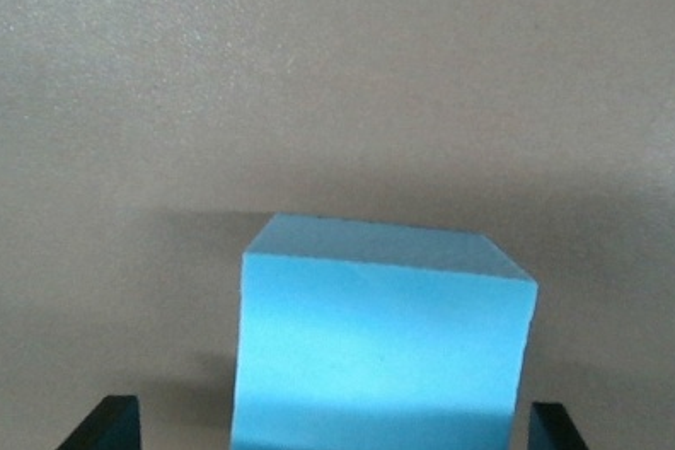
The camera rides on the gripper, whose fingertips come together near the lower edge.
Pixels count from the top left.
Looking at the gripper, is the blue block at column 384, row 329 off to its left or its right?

right

